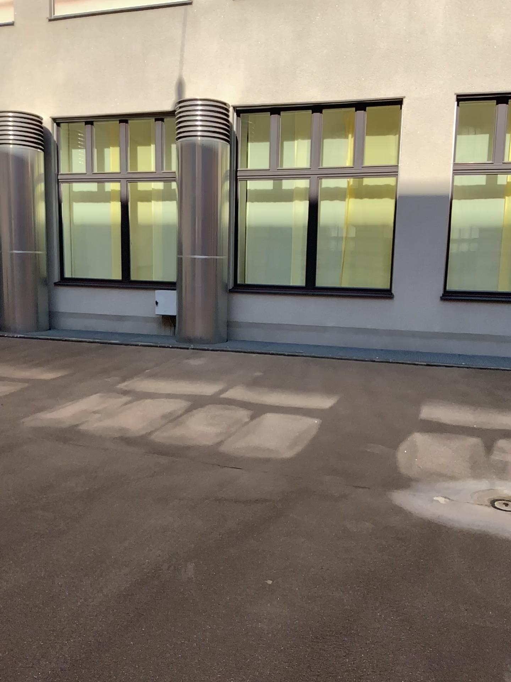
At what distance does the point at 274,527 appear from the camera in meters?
3.12

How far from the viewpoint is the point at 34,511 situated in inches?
126

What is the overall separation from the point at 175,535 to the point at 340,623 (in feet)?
3.37

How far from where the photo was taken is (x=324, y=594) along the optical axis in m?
2.50

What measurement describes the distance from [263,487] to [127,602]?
142 centimetres

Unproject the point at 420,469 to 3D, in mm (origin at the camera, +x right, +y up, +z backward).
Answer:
(1165, -923, -4055)

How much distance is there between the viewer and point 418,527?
3.21 m

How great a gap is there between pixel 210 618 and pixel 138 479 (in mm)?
1517

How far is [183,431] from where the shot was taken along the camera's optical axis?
15.4 feet

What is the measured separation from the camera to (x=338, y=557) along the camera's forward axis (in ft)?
9.30

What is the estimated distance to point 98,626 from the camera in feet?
7.31

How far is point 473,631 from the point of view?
2.28 meters

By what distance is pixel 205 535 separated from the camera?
118 inches

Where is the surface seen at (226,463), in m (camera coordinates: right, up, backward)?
(-0.22, -0.88, -4.04)

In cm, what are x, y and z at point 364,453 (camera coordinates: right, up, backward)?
(82, -86, -433)

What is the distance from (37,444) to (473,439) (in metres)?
3.39
